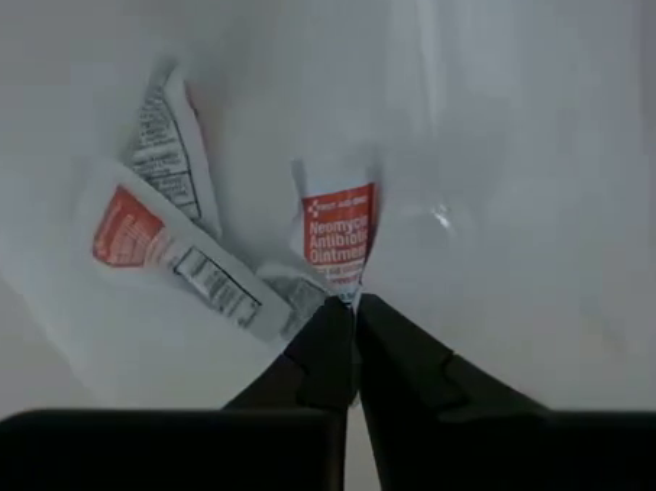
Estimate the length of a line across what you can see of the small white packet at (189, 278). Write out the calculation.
Physical size ~ 6.4 cm
Edges: (82, 193), (267, 341)
Size in the image = sqrt((267 - 82)**2 + (341 - 193)**2) = 237 px
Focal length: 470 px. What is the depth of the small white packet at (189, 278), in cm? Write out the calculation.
Depth = focal length * physical size / size in the image = 470 * 6.4 / 237 = 12.7 cm
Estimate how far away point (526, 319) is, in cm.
14.4
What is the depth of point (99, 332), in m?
0.142
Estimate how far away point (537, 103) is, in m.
0.115
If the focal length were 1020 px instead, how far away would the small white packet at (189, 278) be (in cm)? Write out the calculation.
Depth = focal length * physical size / size in the image = 1020 * 6.4 / 237 = 27.5 cm
